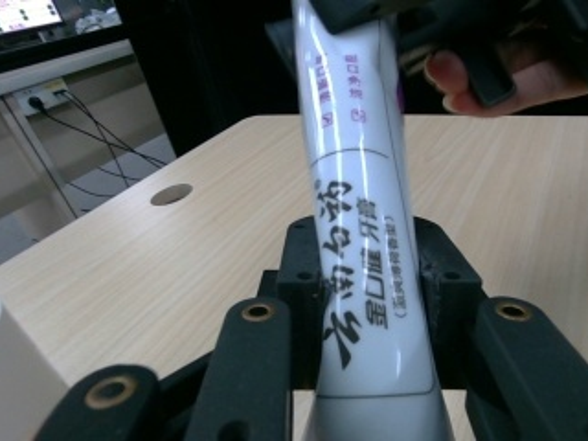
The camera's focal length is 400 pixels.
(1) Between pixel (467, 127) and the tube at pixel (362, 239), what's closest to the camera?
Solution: the tube at pixel (362, 239)
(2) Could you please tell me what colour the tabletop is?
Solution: The tabletop is a light beige wood colour.
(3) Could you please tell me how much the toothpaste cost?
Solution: I'm afraid the photo can't show what the toothpaste cost.
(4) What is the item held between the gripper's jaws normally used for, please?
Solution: Cleaning teeth.
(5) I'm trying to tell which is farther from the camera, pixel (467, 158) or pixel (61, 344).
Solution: pixel (467, 158)
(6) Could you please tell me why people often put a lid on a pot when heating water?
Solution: A lid traps heat, so the water boils faster.
